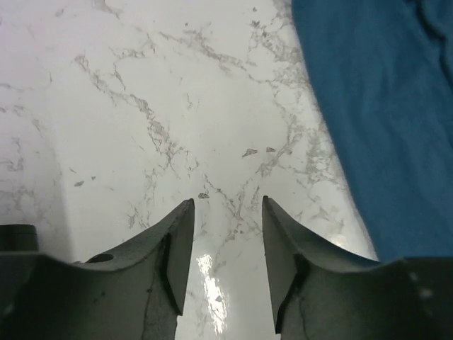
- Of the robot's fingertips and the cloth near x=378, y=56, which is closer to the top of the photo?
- the cloth near x=378, y=56
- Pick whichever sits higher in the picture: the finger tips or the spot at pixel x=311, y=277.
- the finger tips
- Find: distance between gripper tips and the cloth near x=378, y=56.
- 244 millimetres
